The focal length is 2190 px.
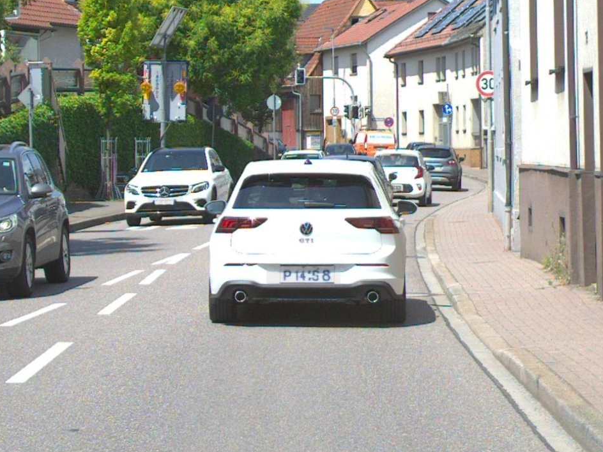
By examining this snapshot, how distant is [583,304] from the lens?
20486mm

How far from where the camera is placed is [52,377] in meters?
14.7

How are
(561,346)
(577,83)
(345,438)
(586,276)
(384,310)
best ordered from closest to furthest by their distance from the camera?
1. (345,438)
2. (561,346)
3. (384,310)
4. (586,276)
5. (577,83)

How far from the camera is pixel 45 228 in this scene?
914 inches

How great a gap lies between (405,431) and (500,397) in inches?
69.8

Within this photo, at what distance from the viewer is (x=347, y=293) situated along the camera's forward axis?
1834cm

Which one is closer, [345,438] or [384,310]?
[345,438]

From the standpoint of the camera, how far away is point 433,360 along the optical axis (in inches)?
629

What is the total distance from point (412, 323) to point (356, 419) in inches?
248

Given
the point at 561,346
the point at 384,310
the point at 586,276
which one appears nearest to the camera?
the point at 561,346

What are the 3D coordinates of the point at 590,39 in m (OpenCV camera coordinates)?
(2.92, -1.88, 22.13)

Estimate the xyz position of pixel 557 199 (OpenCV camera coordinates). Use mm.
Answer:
(3164, -322, 26991)

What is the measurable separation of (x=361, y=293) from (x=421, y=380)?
3819 millimetres

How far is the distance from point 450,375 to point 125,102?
4570 centimetres

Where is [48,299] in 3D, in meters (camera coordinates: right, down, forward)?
(-2.63, 0.76, 22.73)

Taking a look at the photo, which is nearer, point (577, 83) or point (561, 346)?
point (561, 346)

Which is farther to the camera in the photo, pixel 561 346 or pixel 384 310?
pixel 384 310

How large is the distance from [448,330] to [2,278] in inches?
254

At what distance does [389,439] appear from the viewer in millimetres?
11588

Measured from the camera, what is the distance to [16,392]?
547 inches

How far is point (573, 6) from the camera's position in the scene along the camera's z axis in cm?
2498

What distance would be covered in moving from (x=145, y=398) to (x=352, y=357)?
306cm

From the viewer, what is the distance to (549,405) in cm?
1331
